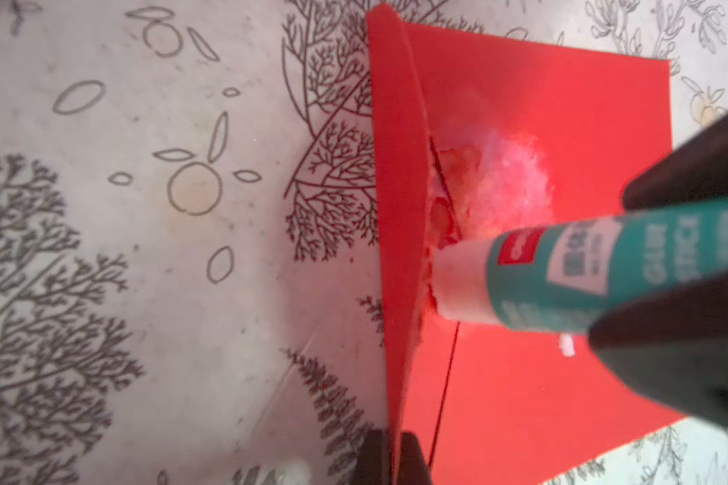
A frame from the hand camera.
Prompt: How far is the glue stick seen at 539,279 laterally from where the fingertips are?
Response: 0.8 inches right.

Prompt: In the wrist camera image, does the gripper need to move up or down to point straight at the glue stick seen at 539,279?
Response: Up.

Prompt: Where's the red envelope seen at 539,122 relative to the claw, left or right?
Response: Right.

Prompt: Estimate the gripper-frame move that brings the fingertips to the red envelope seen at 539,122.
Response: 1.4 inches right / 1.9 inches up / 2.0 inches forward.

